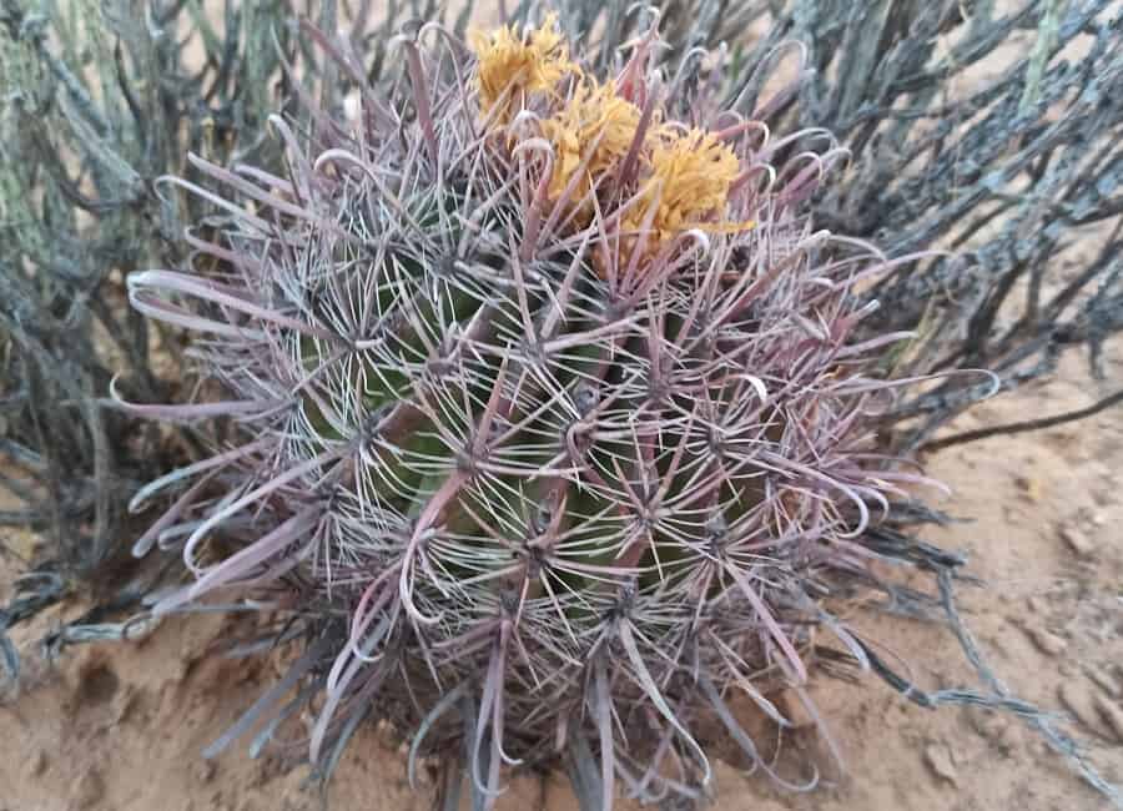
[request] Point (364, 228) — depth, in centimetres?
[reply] Roughly 57.8 cm.
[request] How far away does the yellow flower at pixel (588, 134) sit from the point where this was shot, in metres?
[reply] Roughly 0.562 m.
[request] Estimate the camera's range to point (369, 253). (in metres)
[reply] Roughly 0.574 m.
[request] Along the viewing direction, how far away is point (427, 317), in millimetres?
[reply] Roughly 560 mm.
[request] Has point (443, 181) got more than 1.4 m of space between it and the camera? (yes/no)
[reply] No.
